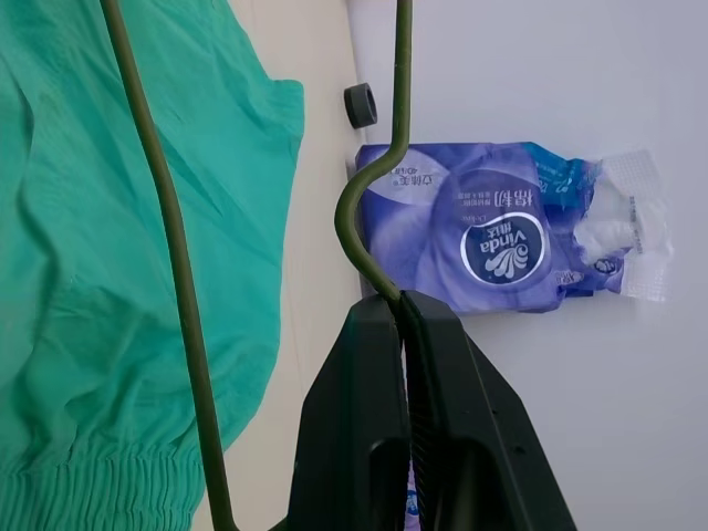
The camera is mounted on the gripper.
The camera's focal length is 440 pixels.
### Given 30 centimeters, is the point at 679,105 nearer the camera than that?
No

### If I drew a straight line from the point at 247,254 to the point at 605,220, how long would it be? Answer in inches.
Somewhere around 23.1 inches.

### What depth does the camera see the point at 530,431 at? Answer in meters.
Depth: 0.064 meters.

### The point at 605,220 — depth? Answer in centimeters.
Depth: 65.5 centimeters.

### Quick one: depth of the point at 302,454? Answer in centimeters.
About 6.1 centimeters from the camera.

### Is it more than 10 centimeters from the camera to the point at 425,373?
No

